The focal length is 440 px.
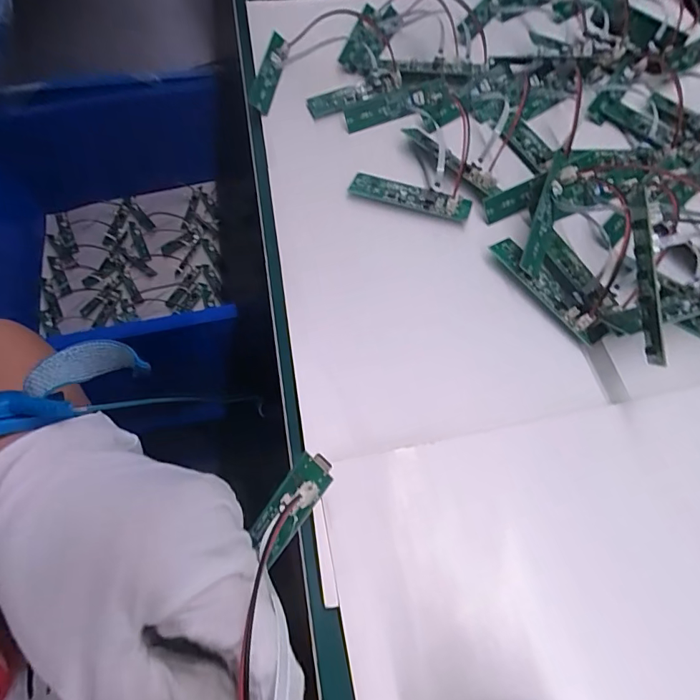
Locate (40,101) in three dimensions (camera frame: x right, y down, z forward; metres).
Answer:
(-0.478, -0.384, 0.685)

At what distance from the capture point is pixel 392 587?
0.665ft

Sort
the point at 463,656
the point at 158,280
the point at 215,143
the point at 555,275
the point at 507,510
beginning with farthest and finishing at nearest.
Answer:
the point at 215,143 > the point at 158,280 > the point at 555,275 > the point at 507,510 > the point at 463,656

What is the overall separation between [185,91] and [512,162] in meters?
0.61

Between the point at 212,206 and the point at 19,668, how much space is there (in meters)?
0.71

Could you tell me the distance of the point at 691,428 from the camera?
228 millimetres

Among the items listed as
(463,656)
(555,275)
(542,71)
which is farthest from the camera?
(542,71)

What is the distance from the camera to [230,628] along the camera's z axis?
0.13 m

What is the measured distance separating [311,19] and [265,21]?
0.13 m

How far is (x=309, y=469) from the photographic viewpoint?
18.5 cm

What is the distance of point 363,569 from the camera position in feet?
0.67

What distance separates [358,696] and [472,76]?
40.9cm

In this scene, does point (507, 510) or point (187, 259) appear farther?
point (187, 259)

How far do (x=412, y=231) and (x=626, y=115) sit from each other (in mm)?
194

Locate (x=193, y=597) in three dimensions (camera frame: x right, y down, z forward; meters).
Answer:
(-0.044, 0.070, 0.125)

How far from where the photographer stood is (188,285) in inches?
27.85

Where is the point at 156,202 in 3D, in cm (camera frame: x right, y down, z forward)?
(-33.2, -25.3, 76.2)

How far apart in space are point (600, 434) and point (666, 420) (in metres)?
0.04

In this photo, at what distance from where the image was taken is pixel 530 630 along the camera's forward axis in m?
0.20

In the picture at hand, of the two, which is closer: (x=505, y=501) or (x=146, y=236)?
(x=505, y=501)

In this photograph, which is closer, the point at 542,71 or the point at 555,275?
the point at 555,275

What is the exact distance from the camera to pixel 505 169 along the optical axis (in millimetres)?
302

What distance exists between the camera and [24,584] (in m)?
0.13
